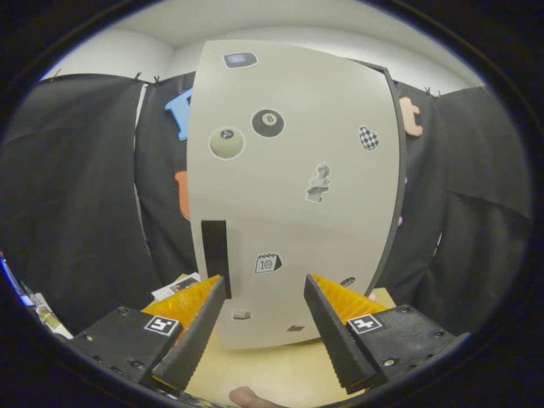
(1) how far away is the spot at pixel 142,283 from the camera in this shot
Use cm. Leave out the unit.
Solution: 77.4
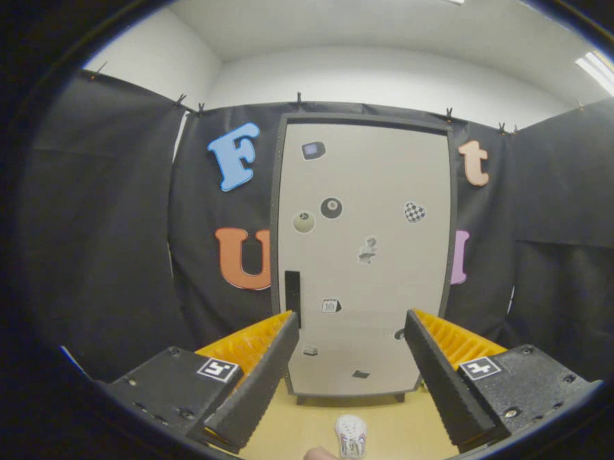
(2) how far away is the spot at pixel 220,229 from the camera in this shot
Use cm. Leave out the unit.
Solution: 94.0
